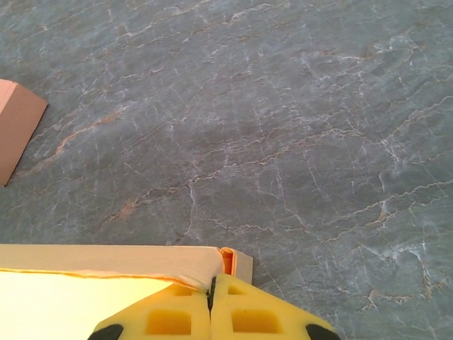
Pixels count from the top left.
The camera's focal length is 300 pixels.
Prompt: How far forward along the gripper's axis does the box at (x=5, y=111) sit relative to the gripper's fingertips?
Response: 22 cm

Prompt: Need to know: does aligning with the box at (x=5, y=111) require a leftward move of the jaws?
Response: yep

